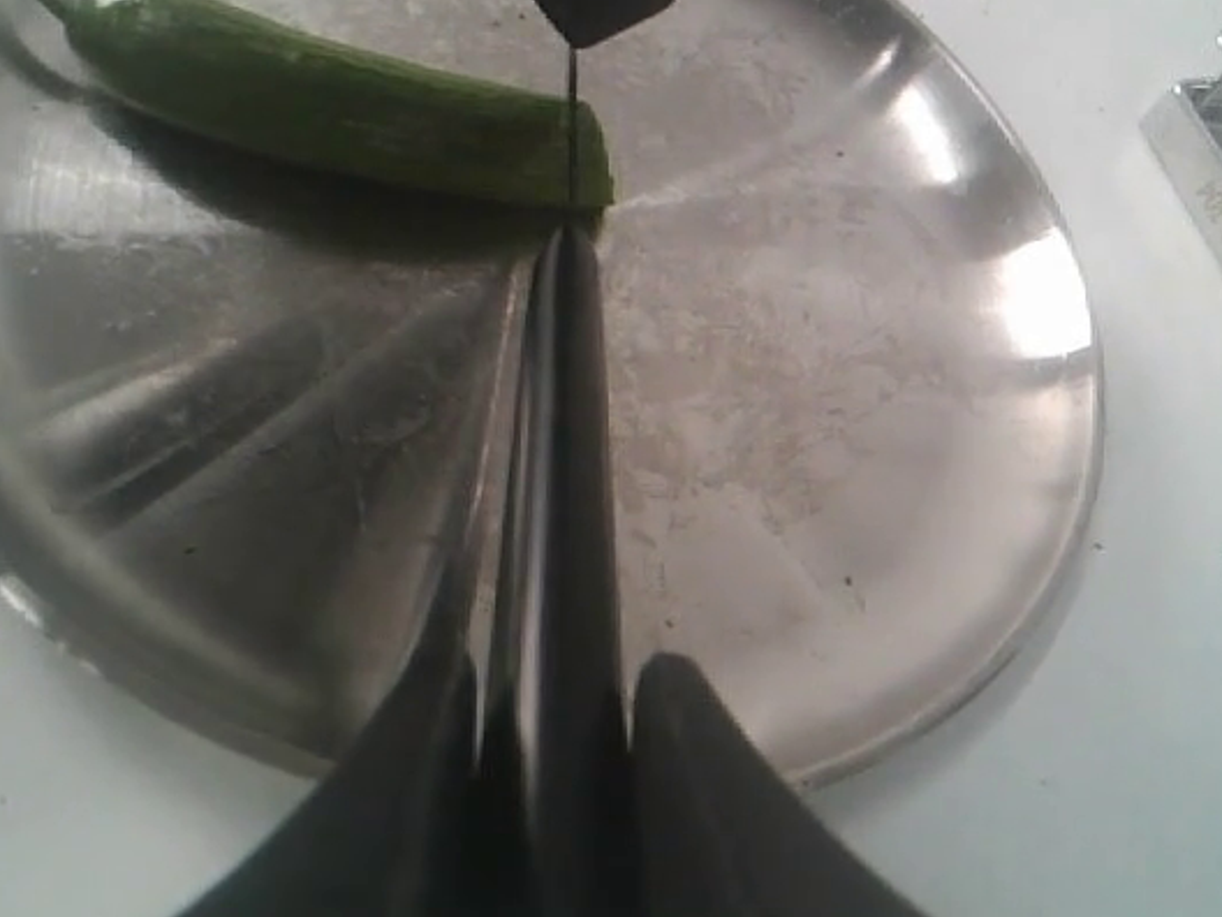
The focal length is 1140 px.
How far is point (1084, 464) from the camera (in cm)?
24.8
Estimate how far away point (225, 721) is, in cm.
17.2
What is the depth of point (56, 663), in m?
0.180
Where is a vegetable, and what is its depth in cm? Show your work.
Location: (318, 96)
Opposite edges: (64, 26), (611, 184)
Span in the image = √((611 − 64)² + (184 − 26)²) = 569 px
Real span ≈ 11.3 cm
Distance from the camera = focal length × real span ÷ span in the image = 1140 × 11.3 ÷ 569 = 22.6 cm
